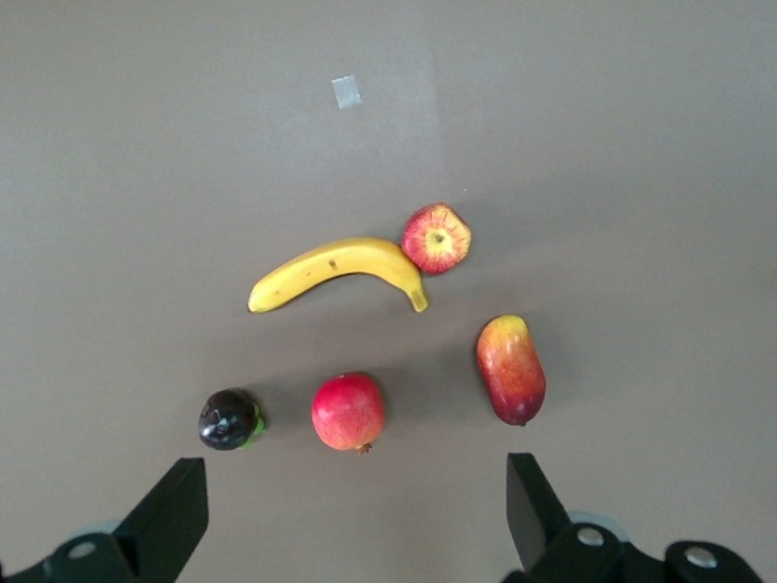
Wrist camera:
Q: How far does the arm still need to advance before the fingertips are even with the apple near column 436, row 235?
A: approximately 33.7 centimetres
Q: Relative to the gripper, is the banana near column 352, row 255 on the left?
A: yes
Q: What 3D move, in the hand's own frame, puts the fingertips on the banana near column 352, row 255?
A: 3.1 centimetres left, 4.9 centimetres up and 36.0 centimetres forward
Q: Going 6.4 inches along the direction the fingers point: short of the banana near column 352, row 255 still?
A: yes
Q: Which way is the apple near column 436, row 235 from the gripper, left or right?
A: right
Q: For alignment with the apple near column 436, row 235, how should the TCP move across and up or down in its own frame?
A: 5.2 centimetres right and 7.0 centimetres up
